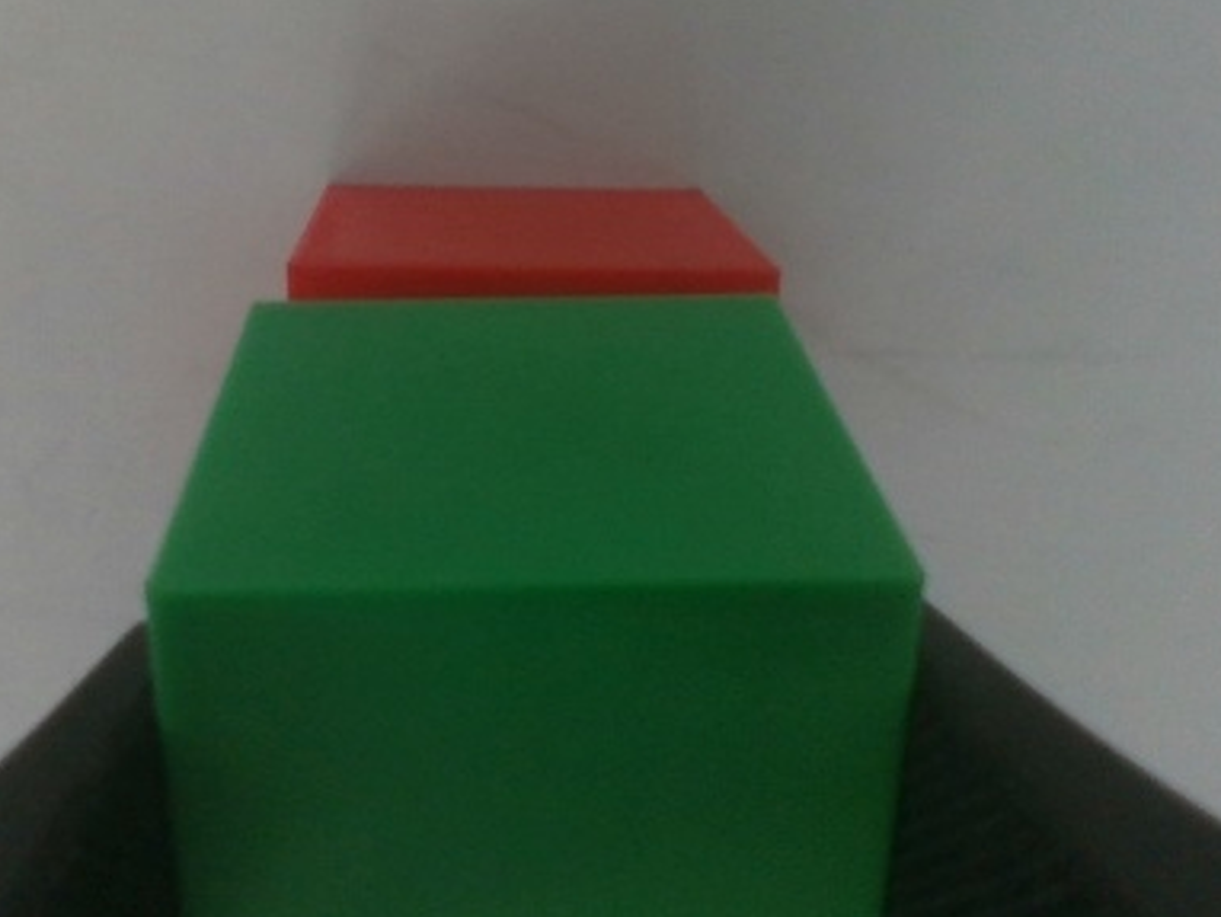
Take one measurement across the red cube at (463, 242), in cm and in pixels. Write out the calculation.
Real size ≈ 5.3 cm
Endpoints: (298, 242), (755, 242)
Size in the image = 755 − 298 = 457 px
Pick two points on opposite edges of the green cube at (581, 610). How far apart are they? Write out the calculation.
Real size ≈ 5.1 cm
Endpoints: (148, 610), (922, 610)
Size in the image = 922 − 148 = 774 px
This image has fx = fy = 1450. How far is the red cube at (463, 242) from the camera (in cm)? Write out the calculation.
Depth = focal length × real size ÷ size in the image = 1450 × 5.3 ÷ 457 = 16.8 cm
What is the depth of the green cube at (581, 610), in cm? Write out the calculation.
Depth = focal length × real size ÷ size in the image = 1450 × 5.1 ÷ 774 = 9.6 cm
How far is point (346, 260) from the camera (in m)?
0.153
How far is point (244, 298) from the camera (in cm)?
19.4
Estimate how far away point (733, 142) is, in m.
0.192
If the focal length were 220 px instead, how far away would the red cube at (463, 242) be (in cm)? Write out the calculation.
Depth = focal length × real size ÷ size in the image = 220 × 5.3 ÷ 457 = 2.6 cm
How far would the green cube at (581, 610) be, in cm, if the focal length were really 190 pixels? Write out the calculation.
Depth = focal length × real size ÷ size in the image = 190 × 5.1 ÷ 774 = 1.3 cm
